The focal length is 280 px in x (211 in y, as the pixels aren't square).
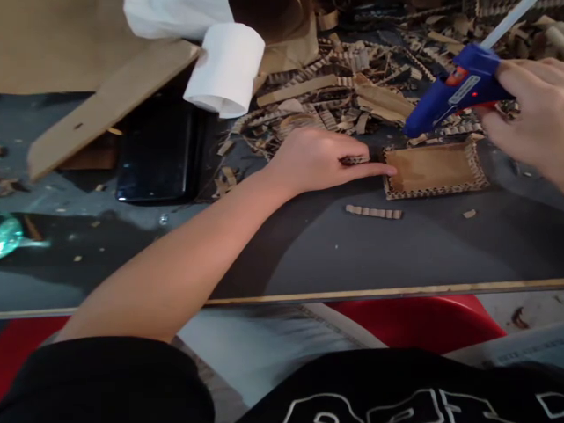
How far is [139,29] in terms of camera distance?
14.10 inches

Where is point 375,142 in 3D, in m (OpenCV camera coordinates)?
(0.106, -0.106, 0.296)

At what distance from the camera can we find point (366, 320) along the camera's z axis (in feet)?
1.618

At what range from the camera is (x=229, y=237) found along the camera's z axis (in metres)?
0.288

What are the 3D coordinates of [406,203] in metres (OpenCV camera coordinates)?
(0.129, -0.011, 0.266)

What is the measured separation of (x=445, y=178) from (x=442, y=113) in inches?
3.46

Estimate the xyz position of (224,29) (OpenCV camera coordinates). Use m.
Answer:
(-0.061, -0.270, 0.325)

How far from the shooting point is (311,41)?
12.54 inches

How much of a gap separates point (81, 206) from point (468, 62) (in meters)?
0.456

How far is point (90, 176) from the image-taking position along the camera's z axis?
42.1 centimetres

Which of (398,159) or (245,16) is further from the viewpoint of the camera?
(245,16)

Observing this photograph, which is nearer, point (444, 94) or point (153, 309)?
point (444, 94)

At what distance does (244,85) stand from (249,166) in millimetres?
120

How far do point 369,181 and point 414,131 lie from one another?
87 millimetres

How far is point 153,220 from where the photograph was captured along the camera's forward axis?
37.0 cm

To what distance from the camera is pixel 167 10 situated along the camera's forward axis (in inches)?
13.04

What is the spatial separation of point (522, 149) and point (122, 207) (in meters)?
0.432

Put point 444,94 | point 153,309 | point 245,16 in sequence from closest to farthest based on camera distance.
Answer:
point 444,94, point 153,309, point 245,16

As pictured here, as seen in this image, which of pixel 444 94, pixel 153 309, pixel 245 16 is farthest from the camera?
pixel 245 16

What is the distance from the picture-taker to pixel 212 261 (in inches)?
11.35

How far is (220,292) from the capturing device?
0.319 m

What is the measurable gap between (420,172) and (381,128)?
0.284ft
